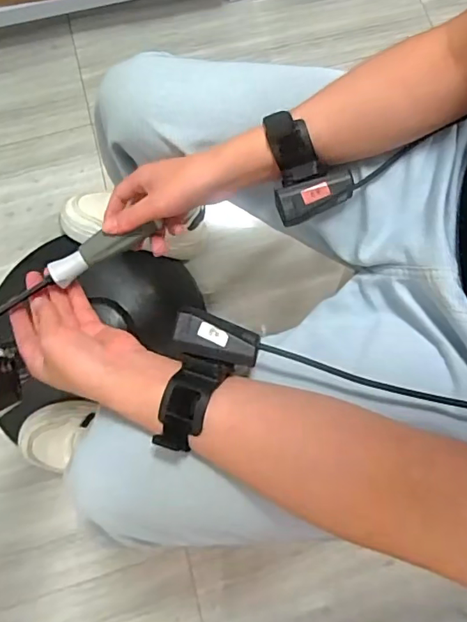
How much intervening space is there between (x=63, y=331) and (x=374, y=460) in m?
0.256

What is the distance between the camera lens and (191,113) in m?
0.444

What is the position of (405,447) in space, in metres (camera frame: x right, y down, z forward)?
(0.109, 0.074, 0.359)

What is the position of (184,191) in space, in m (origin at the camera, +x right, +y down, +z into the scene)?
(-0.044, -0.113, 0.420)

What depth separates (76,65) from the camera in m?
1.018

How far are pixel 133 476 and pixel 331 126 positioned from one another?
322 millimetres

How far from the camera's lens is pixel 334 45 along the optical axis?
1025 mm

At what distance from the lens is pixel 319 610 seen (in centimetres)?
105.9

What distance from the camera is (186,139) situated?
1.488ft

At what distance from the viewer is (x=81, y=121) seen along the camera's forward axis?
1.002 metres

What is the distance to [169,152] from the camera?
46.9 cm

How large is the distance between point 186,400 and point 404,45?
332 mm

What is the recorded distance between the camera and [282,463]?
0.375 metres

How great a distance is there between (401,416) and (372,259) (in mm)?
131

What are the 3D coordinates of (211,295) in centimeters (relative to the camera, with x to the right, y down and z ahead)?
(-4.6, -5.7, 101.1)

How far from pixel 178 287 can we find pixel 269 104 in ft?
1.915

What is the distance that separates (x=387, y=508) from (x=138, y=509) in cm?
18.9

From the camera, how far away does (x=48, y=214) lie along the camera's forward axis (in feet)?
3.301
